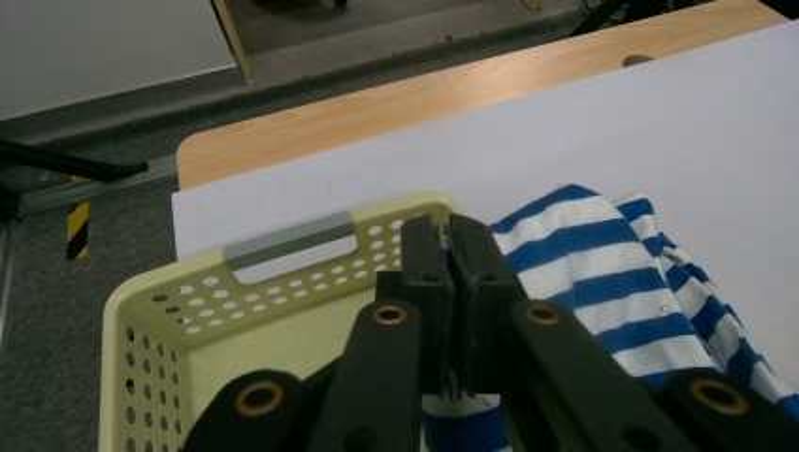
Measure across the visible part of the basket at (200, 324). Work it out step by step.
Real size ≈ 21.3 cm
Edge pixels: (103, 394), (447, 196)
Size in the image = √((447 - 103)² + (394 - 196)²) = 397 px
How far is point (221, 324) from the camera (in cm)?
28.2
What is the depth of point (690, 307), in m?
0.138
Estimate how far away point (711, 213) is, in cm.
35.2
